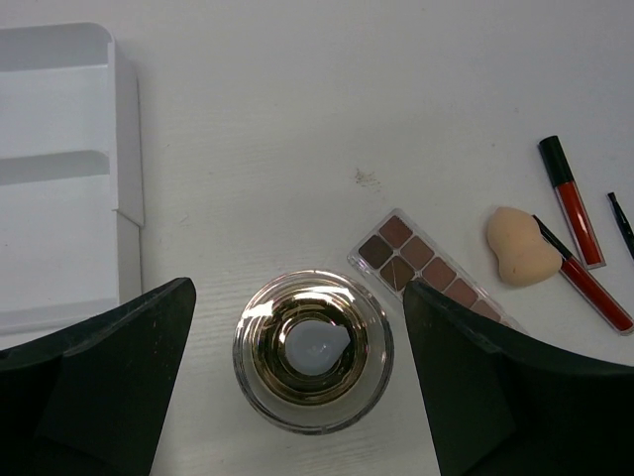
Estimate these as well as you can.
Is the long brown eyeshadow palette near (397, 253) within reach for the gripper fingertips if they can only go 30 centimetres in a straight line? (yes/no)
yes
The white tray near (71, 193) is where the long brown eyeshadow palette near (397, 253) has to end up. Which way does it move, left or right?
left
